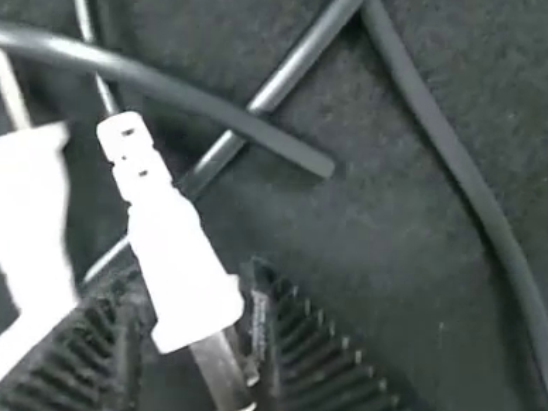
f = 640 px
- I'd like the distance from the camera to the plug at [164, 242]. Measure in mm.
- Maybe 110 mm.
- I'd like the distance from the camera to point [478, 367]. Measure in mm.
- Maybe 153 mm.
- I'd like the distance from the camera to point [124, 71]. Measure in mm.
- Maybe 115 mm.
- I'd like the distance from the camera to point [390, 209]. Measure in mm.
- Maybe 139 mm.
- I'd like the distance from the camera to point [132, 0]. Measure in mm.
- Maybe 119 mm.
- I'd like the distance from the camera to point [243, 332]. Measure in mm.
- Maybe 123 mm.
